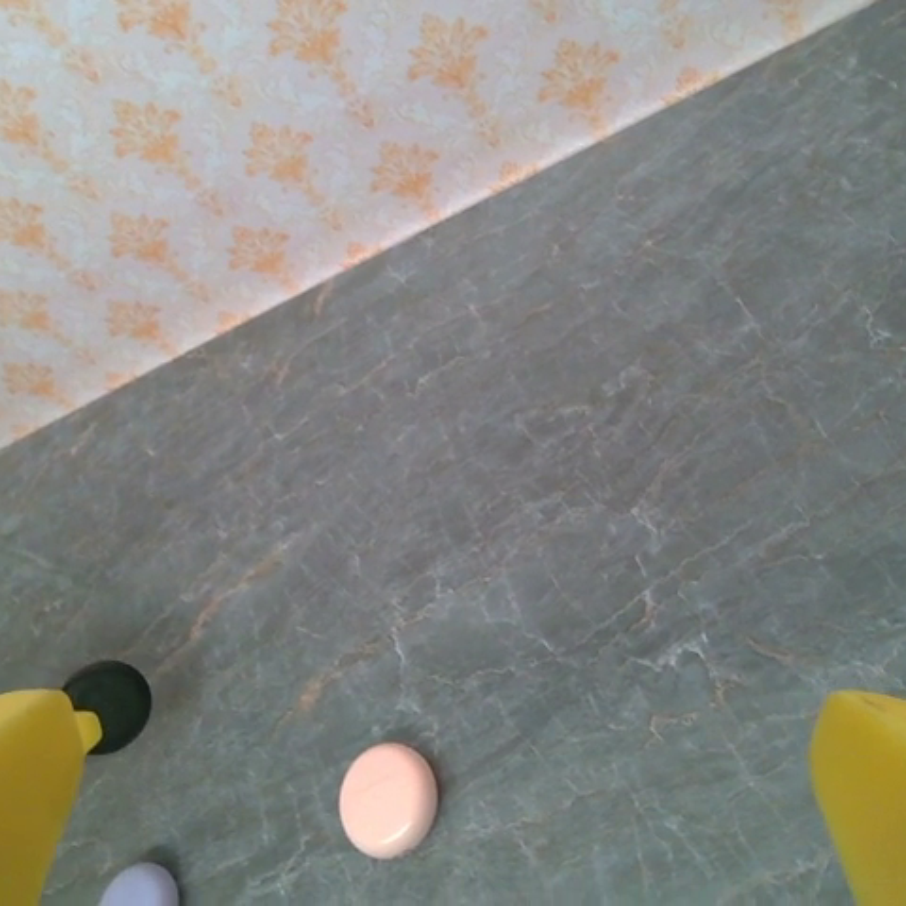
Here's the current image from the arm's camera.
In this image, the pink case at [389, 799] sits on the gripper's left.
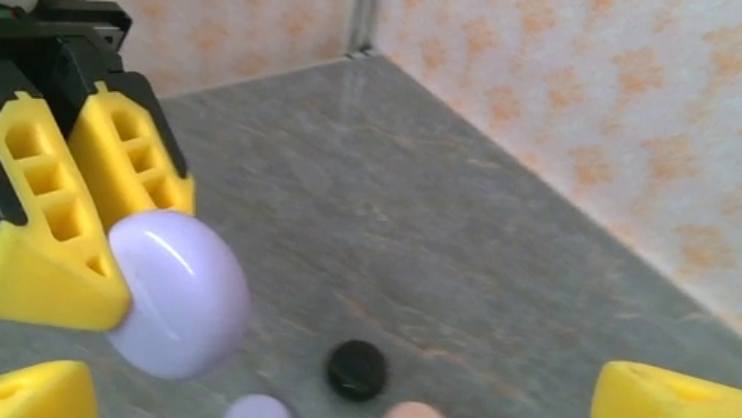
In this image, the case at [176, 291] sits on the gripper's left.
